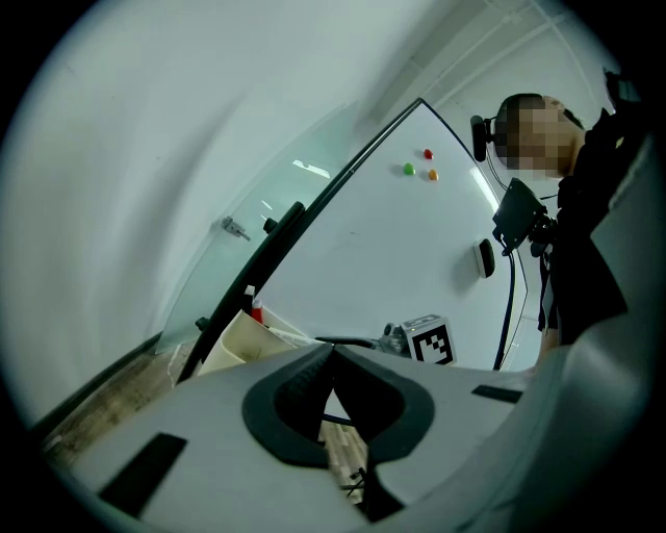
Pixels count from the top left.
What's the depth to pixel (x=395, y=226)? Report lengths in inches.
Its depth is about 11.4 inches.
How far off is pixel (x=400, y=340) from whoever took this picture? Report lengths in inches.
7.6 inches.
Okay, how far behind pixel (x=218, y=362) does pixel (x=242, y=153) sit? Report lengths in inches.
Looks like 16.8 inches.
